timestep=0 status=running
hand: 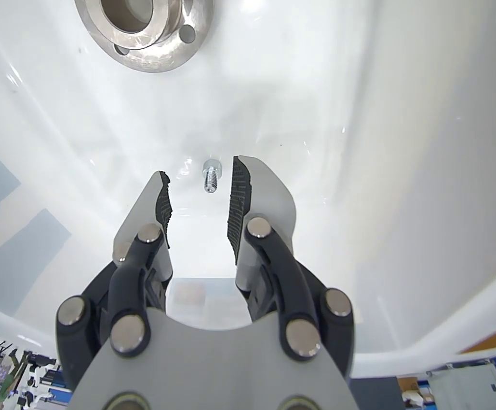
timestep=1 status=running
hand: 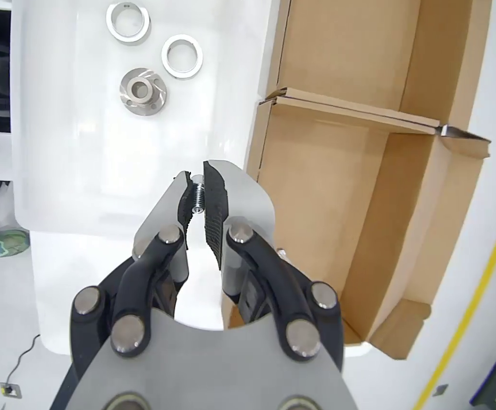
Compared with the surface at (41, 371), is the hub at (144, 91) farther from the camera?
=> No.
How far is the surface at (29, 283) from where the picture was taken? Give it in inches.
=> 38.7 inches.
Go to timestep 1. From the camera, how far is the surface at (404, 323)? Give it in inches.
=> 17.8 inches.
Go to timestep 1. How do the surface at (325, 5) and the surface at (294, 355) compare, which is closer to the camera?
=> The surface at (294, 355).
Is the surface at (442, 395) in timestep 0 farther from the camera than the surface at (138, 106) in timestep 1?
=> Yes.
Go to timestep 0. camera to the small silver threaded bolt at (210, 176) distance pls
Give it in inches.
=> 5.8 inches.
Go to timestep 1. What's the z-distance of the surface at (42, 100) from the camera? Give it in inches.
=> 9.3 inches.
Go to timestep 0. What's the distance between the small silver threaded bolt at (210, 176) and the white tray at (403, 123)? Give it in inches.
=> 4.5 inches.
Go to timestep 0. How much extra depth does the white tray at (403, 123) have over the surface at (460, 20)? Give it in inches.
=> 1.5 inches.
